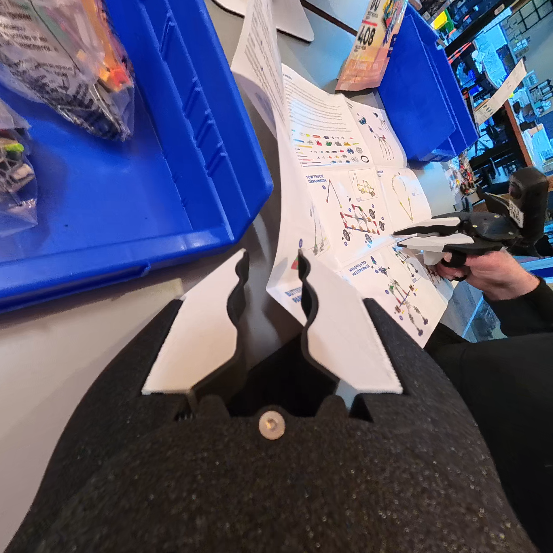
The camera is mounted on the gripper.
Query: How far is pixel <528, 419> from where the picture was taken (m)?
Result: Approx. 0.208 metres
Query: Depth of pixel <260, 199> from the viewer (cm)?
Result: Approx. 14.8 centimetres
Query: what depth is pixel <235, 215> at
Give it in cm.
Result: Approx. 16.8 centimetres
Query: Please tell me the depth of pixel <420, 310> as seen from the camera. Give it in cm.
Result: Approx. 36.4 centimetres
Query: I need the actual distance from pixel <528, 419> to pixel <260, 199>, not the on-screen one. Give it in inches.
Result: Approx. 11.8 inches
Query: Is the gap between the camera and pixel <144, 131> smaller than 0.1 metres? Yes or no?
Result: No
